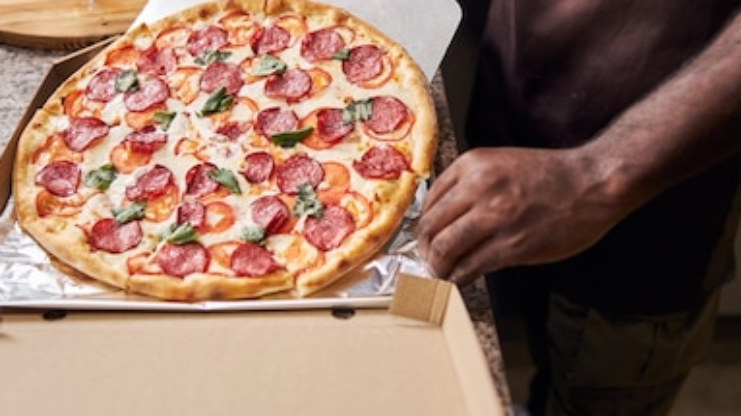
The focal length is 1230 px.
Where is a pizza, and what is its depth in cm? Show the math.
Position in the image: (229, 151)
Edge pixels: (16, 198), (434, 109)
Apparent size = sqrt((434 - 16)^2 + (198 - 109)^2) = 427 px
True size ≈ 34.4 cm
Depth = focal length * true size / apparent size = 1230 * 34.4 / 427 = 99.1 cm
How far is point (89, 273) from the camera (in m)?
0.88
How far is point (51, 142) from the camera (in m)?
0.99
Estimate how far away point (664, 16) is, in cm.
101.2
